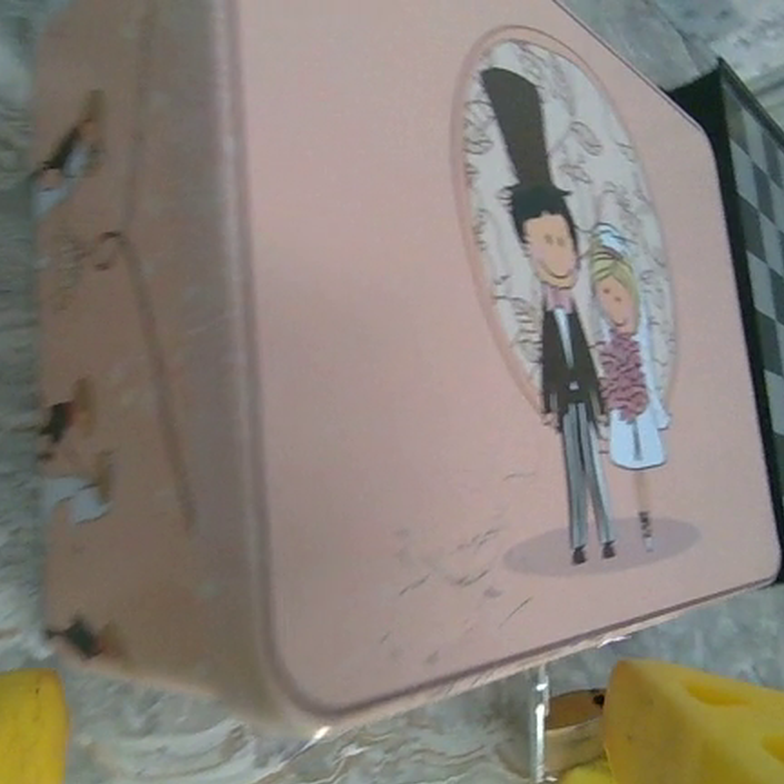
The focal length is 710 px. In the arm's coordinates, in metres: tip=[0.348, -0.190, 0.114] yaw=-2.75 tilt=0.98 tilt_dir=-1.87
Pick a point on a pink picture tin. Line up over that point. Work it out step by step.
Pink picture tin: pixel (398, 421)
Going straight down, the gripper lands at: (260, 695)
Error right in the picture ≈ 0.027 m
Error up in the picture ≈ 0.045 m
Picture right, in the arm's axes = (cos(yaw), sin(yaw)) = (cos(-2.75), sin(-2.75)) = (-0.924, -0.382)
Picture up, in the arm's axes = (-sin(yaw), cos(yaw)) = (0.382, -0.924)
Move = error right * picture right + error up * picture up = 0.027 * (-0.924, -0.382) + 0.045 * (0.382, -0.924) = (-0.008, -0.052) m
New position = tip + move = (0.348, -0.190) + (-0.008, -0.052) = (0.340, -0.242) m
Length of the move = sqrt((-0.008)^2 + (-0.052)^2) = 0.053 m
Lined up before moving (within 0.02 m)? 0.053 >= 0.02, so no
